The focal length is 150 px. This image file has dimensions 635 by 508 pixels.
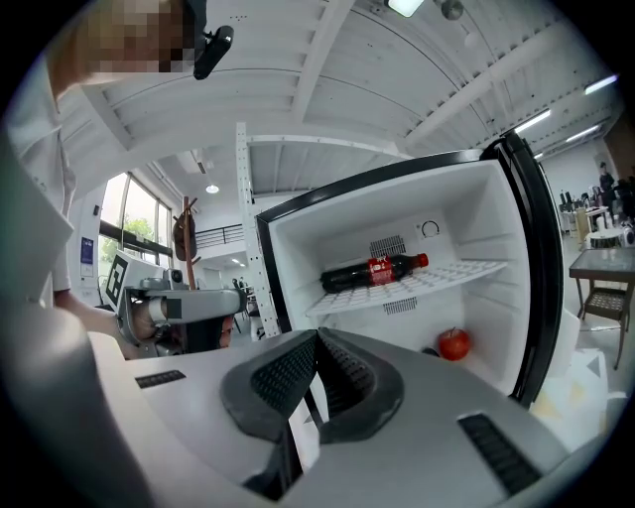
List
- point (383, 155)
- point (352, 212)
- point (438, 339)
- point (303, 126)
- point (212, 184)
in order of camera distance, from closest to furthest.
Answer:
point (352, 212) < point (438, 339) < point (383, 155) < point (303, 126) < point (212, 184)

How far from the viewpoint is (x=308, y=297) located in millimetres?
272

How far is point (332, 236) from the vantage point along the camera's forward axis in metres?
0.38

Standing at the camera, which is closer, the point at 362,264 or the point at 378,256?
the point at 362,264

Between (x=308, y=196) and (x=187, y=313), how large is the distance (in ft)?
0.65

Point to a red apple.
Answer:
(454, 343)

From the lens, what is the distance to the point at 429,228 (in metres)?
0.33

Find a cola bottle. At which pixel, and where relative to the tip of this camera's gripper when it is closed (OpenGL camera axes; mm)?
[373, 271], offset (122, 16, -195)

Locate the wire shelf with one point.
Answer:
(438, 277)

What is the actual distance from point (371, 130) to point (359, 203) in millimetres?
2400

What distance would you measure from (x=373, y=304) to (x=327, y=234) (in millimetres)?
195

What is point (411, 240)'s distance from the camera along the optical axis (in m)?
0.34

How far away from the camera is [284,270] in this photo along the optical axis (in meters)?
0.22

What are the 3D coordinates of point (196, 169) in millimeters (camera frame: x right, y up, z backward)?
(-3731, 2596, -3494)

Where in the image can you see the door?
(536, 238)

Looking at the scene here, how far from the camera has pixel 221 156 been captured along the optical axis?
3355 mm

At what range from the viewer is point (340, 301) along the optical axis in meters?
0.27

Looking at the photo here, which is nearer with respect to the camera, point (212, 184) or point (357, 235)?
point (357, 235)

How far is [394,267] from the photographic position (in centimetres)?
29.0

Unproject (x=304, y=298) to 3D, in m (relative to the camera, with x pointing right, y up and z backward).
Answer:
(-0.025, -0.078, -0.256)

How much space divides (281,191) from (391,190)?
1241 millimetres
